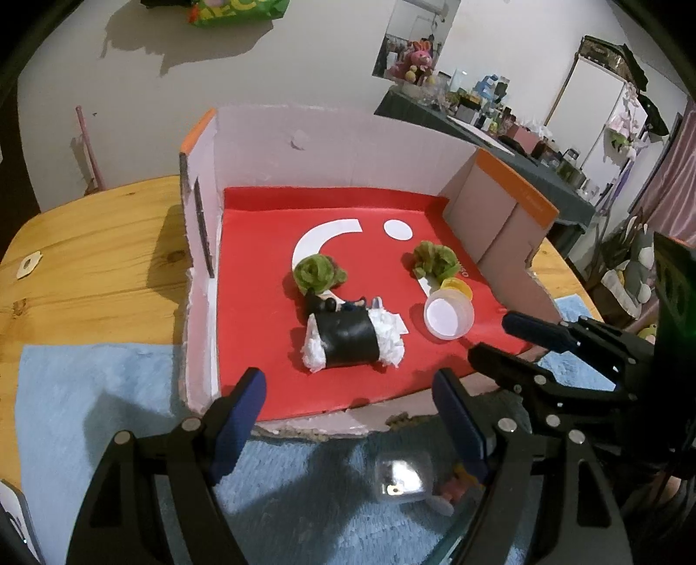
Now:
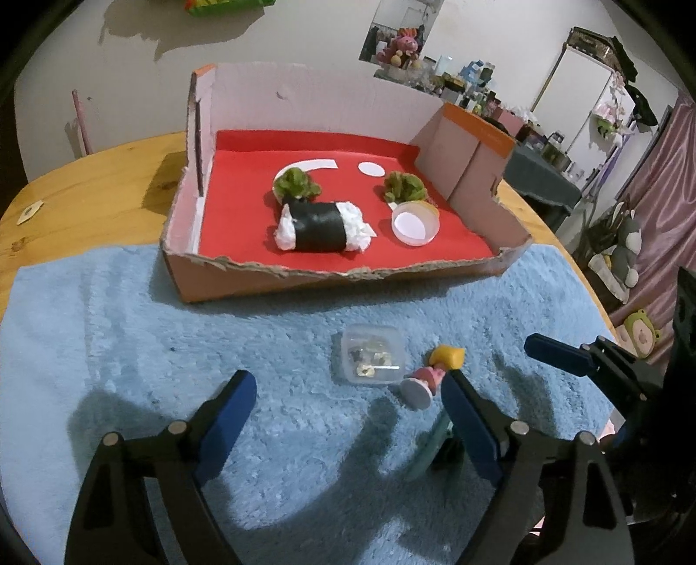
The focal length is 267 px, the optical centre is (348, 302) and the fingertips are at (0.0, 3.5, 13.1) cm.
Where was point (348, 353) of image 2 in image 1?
[380, 477]
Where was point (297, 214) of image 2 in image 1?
[326, 332]
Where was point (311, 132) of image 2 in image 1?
[331, 188]
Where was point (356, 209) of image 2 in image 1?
[391, 317]
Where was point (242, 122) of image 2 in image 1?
[252, 178]
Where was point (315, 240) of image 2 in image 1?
[346, 360]
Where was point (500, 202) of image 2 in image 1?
[534, 276]
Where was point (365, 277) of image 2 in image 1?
[402, 426]
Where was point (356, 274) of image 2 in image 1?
[394, 424]
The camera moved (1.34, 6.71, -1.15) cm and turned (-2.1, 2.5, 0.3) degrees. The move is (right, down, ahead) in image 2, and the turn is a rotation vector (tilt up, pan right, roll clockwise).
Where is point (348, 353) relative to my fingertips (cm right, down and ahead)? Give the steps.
Match in image 1: (380, 477)
Lens distortion: too large to triangulate
Depth ≈ 14.6 cm
Right of the camera = (x − centre x) × depth / focal length = (348 − 348) × 14.6 / 267 = 0.0 cm
Down from the camera = (y − centre y) × depth / focal length = (353 − 302) × 14.6 / 267 = 2.8 cm
From the fingertips = (right, down, depth) − fingertips = (0.0, 2.8, 14.6) − (0.0, 3.5, 13.1) = (0.0, -0.7, 1.5) cm
Between the fingers? no
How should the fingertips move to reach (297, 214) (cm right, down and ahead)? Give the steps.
Match in image 1: (326, 332)
Lens distortion: small
Without the rotation = (326, 332) rotated by (2.1, -2.5, -0.3) degrees = (314, 322)
Parallax in y = 322 − 214 = 108 px
Pixels from centre = 322 − 302 = 20 px
Depth = (focal length × move down − pixels from centre × move ahead) / parallax = (267 × 6.71 − 20 × (-1.15)) / 108 = (1791.57 − (-23)) / 108 = 1814.57 / 108 = 16.8 cm
Right of the camera ≈ -3.3 cm
Down from the camera ≈ -5.9 cm
From the fingertips = (right, down, depth) − fingertips = (-3.3, -5.9, 16.8) − (0.0, 3.5, 13.1) = (-3.3, -9.4, 3.7) cm
Between the fingers? no
